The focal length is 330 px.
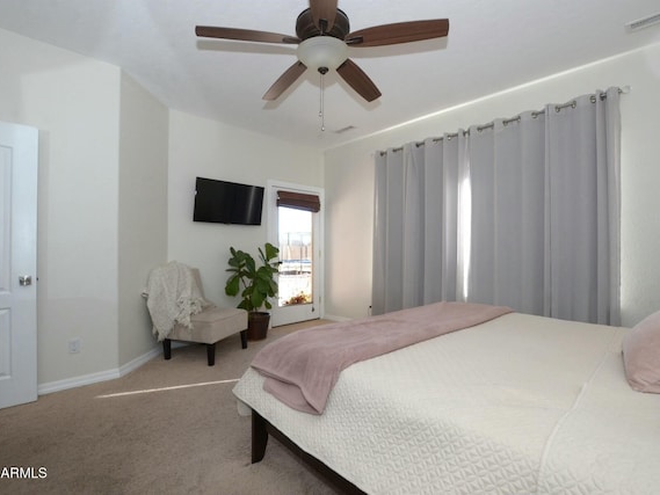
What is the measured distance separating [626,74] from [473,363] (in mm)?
2874

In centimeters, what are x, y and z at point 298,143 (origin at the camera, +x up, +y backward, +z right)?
(155, -485, -46)

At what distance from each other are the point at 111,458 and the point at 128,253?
5.84ft

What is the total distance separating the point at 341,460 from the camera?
1172 mm

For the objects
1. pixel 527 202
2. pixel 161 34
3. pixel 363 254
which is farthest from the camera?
pixel 363 254

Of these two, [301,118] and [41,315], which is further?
[301,118]

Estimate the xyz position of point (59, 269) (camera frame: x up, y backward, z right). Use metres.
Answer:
(-0.17, -2.60, -2.12)

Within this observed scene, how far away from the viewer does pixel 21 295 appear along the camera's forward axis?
2.38 metres

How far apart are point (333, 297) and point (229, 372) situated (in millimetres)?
2281

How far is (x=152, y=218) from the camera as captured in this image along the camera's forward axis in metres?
3.40

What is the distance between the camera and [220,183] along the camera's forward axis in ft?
13.1

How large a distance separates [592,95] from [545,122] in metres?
0.36

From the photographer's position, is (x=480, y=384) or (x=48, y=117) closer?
(x=480, y=384)

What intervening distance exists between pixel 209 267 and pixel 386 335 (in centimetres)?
295

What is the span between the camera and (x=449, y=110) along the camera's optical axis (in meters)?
3.64

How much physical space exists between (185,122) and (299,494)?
3797 mm

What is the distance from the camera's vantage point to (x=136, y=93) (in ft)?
10.2

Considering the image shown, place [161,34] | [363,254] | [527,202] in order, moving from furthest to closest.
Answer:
[363,254] > [527,202] > [161,34]

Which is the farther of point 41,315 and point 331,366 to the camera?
point 41,315

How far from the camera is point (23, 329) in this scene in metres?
2.38

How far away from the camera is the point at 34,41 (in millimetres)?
2503

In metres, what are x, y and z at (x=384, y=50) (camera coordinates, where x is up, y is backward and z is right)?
(1.57, -2.60, 0.43)

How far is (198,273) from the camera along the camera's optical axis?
3765 millimetres
